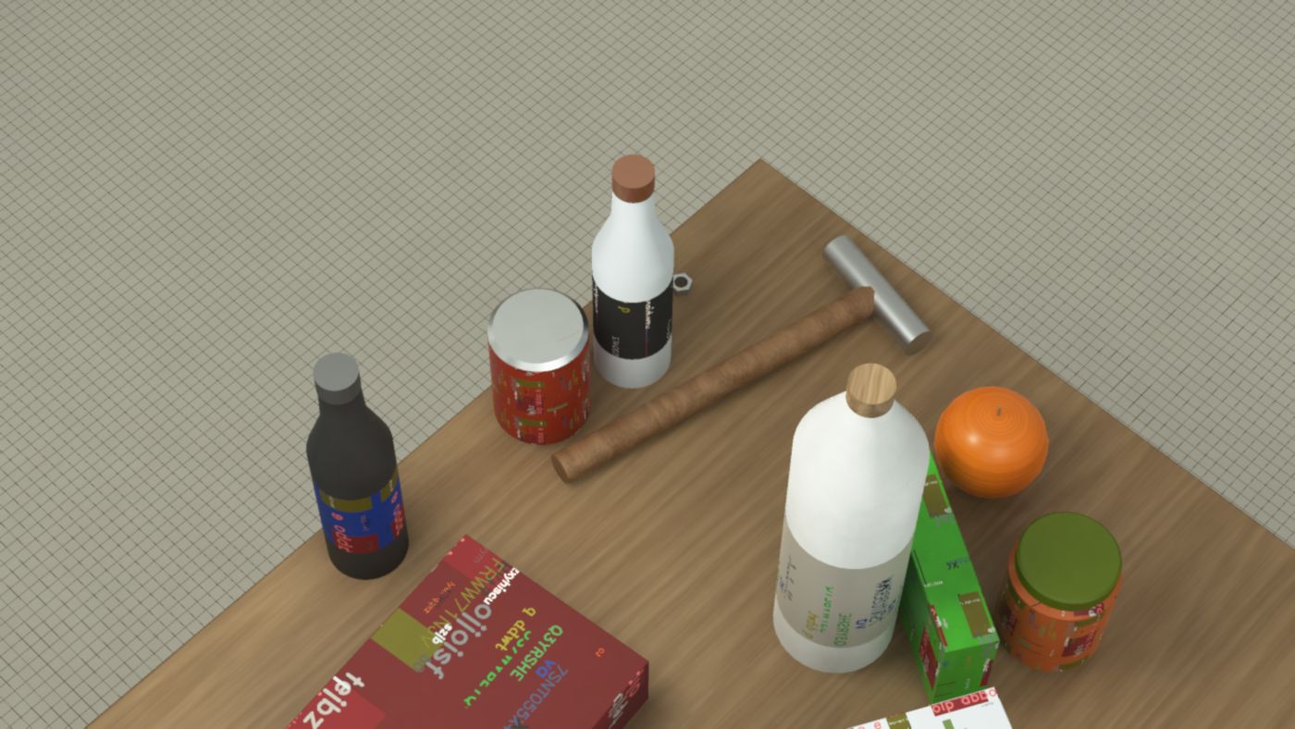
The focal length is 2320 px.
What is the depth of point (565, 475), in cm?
172.8
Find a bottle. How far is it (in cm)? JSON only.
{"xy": [633, 281], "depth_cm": 167.4}
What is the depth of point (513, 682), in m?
1.586
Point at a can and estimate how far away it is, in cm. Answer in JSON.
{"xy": [539, 365], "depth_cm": 167.1}
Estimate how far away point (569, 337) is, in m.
1.684
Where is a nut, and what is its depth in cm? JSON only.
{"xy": [684, 280], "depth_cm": 184.3}
